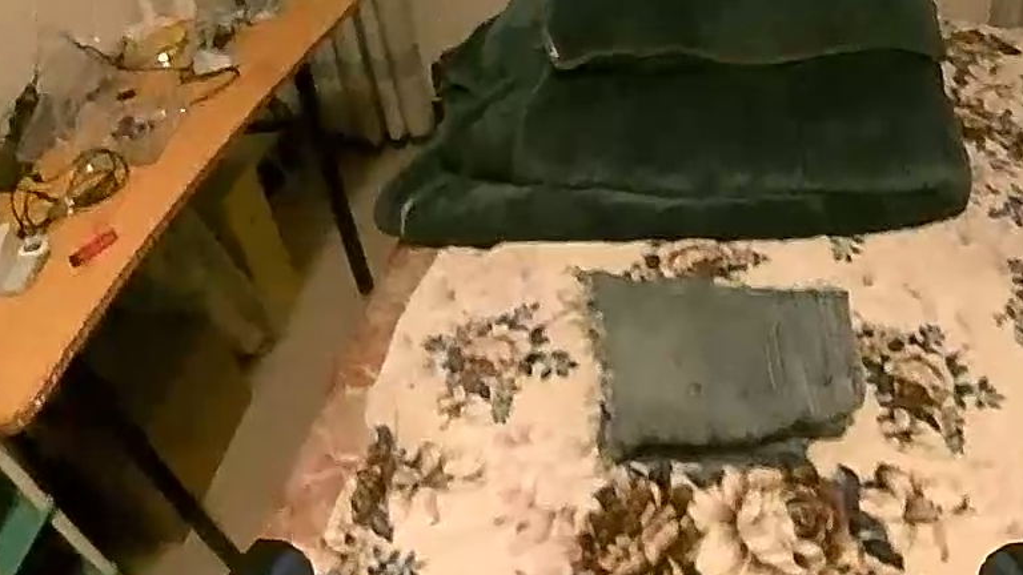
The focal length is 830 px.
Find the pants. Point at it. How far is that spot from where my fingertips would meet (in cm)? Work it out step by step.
Where the fingertips would meet: pixel (630, 520), depth ≈ 13.1 cm
Pants: pixel (725, 366), depth ≈ 100.5 cm
Ahead = object depth − fingertip depth = 100.5 − 13.1 = 87.4 cm
Right of the fingertips ≈ 11.4 cm
Down from the fingertips ≈ 4.0 cm
Total distance = √(ahead² + right² + down²) = √(87.4² + 11.4² + 4.0²) = 88.2 cm
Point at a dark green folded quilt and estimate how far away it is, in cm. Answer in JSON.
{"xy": [702, 97], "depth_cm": 132.2}
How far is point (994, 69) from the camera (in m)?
1.635
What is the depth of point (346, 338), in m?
1.889
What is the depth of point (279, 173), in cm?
225.8
